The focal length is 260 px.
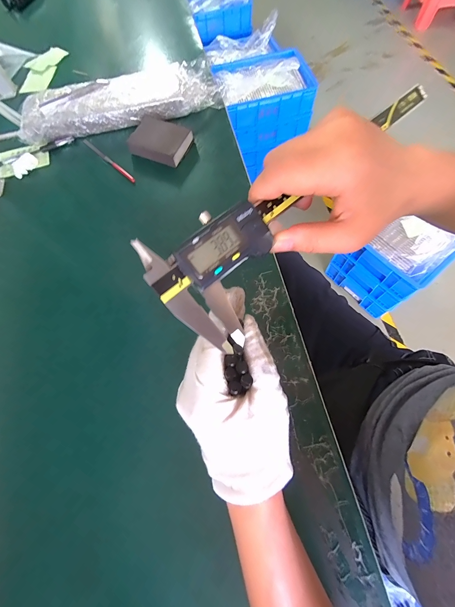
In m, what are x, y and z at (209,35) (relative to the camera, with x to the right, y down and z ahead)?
(-0.083, -1.250, 1.238)

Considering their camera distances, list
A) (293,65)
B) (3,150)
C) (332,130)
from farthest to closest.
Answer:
(293,65) → (3,150) → (332,130)

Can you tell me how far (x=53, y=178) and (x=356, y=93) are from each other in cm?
176.6

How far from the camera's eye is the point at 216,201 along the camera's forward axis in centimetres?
45.4

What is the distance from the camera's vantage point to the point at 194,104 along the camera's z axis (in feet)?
1.588

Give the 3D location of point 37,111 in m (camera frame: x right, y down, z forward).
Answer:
(-0.342, -0.347, 0.478)

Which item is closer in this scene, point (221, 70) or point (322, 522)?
point (322, 522)

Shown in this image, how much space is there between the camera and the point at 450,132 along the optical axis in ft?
4.580

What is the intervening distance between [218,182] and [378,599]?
0.537 meters

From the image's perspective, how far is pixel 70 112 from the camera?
479 millimetres

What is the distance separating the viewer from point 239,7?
47.01 inches

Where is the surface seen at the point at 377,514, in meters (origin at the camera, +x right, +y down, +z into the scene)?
(0.162, 0.229, 0.287)

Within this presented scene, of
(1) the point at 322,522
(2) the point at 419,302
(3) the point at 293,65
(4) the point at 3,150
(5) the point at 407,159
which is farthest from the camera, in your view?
(2) the point at 419,302

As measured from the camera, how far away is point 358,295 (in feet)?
3.411

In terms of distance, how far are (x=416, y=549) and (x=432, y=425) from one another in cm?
9.1

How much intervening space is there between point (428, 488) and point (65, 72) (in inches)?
37.43

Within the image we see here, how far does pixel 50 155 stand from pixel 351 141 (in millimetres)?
561

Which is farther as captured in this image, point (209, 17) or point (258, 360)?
point (209, 17)

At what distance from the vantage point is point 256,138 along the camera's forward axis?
3.536ft

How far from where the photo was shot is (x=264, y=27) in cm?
115.1

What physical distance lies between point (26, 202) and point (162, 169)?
10.67 inches

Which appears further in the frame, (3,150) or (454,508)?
(3,150)

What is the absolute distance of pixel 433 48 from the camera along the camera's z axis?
64.58 inches
